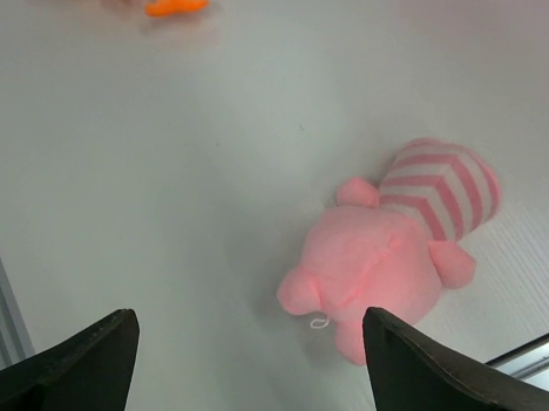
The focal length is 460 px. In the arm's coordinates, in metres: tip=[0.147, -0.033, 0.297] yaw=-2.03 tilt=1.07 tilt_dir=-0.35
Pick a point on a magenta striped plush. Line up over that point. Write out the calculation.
Magenta striped plush: pixel (439, 182)
Going straight down, the gripper lands at: (310, 338)
Offset right in the image ≈ 0.105 m
Offset up in the image ≈ 0.114 m
Image right, in the arm's axes = (cos(yaw), sin(yaw)) = (cos(-2.03), sin(-2.03)) = (-0.443, -0.896)
Image up, in the arm's axes = (-sin(yaw), cos(yaw)) = (0.896, -0.443)
Move = offset right × image right + offset up × image up = 0.105 × (-0.443, -0.896) + 0.114 × (0.896, -0.443) = (0.056, -0.145) m
Goal = tip + move = (0.147, -0.033) + (0.056, -0.145) = (0.203, -0.178) m
Length of the move = √(0.056² + (-0.145)²) = 0.155 m
Lined up before the move (within 0.02 m)? 0.155 ≥ 0.02, so no
